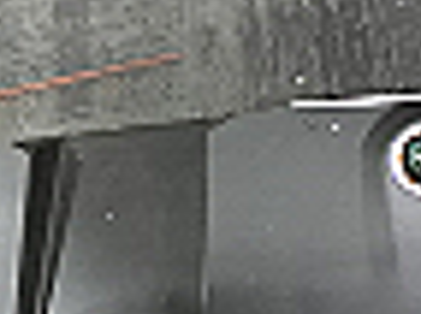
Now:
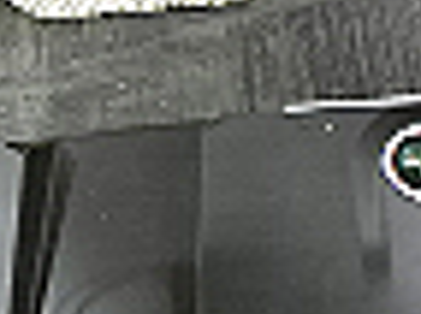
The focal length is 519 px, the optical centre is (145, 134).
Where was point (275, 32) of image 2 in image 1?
out of view
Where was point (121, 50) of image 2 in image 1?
out of view
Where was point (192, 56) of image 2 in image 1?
out of view
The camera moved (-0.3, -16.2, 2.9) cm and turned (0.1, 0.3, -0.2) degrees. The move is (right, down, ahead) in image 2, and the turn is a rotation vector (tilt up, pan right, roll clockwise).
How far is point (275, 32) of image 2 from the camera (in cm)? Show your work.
Match in image 1: out of view, so can't triangulate
Depth by eye ≈ 72.4 cm
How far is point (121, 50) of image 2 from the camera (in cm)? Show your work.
Match in image 1: out of view, so can't triangulate
Depth by eye ≈ 81.9 cm
